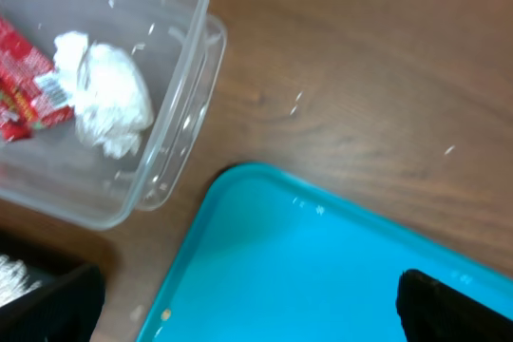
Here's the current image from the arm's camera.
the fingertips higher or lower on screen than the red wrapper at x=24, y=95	lower
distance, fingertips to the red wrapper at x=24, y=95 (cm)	24.4
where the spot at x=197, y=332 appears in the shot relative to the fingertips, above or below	below
